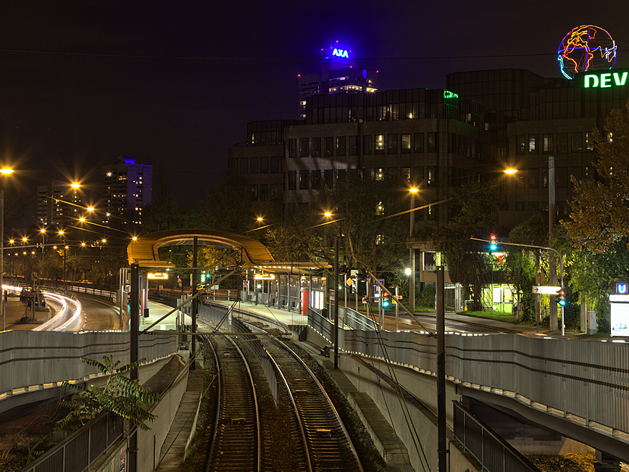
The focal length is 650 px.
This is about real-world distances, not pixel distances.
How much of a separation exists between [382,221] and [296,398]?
32.5 m

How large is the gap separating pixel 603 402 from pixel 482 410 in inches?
276

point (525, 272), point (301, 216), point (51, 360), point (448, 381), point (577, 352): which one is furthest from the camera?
point (301, 216)

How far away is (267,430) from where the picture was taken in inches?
868

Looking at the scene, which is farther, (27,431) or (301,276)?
(301,276)

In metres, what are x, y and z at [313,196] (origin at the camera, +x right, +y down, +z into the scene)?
(-0.11, -4.16, 67.56)

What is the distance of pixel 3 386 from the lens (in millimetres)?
13029

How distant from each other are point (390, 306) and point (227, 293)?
1794 cm

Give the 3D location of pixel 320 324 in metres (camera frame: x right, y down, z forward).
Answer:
(0.39, 5.57, 40.79)

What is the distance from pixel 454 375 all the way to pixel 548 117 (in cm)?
6670

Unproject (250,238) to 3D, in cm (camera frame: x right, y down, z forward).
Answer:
(-347, 16, 3509)

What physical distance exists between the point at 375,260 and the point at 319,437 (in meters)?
35.7

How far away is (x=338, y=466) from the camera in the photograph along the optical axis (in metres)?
17.8

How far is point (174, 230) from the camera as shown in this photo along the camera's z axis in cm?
3215

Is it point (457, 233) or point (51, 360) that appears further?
point (457, 233)

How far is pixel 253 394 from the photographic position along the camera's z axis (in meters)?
27.7

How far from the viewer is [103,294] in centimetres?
7959

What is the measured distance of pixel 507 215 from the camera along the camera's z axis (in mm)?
66718

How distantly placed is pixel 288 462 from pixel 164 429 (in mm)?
3701

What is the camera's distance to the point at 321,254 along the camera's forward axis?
6016 centimetres

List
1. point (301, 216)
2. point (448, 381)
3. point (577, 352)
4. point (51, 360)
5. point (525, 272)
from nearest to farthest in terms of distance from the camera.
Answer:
point (577, 352), point (51, 360), point (448, 381), point (525, 272), point (301, 216)

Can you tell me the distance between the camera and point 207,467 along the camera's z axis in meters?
17.4

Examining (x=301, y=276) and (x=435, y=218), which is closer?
(x=301, y=276)
